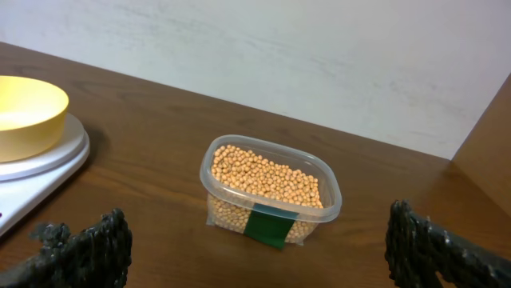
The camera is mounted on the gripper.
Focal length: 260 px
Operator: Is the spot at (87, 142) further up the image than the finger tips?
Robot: Yes.
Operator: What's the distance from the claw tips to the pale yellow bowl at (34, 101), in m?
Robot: The gap between the jaw tips and the pale yellow bowl at (34, 101) is about 0.342 m.
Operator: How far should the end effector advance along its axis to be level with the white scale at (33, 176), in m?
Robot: Ignoring sideways offset, the white scale at (33, 176) is ahead of the fingertips along the gripper's axis by 0.153 m.
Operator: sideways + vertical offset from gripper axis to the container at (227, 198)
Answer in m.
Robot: The in-plane displacement from the gripper axis to the container at (227, 198) amounts to 0.025 m to the left and 0.083 m down.
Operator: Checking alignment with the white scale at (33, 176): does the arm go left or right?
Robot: The side of the gripper that the white scale at (33, 176) is on is the left.
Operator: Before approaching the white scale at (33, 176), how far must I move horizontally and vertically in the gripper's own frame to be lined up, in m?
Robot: To line the gripper up with the white scale at (33, 176) in its own frame, it should move 0.228 m to the left and 0.070 m down.
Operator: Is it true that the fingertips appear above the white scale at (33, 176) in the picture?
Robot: No.
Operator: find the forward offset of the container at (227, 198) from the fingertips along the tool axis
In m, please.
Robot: In the gripper's forward direction, the gap from the tips to the container at (227, 198) measures 0.134 m.
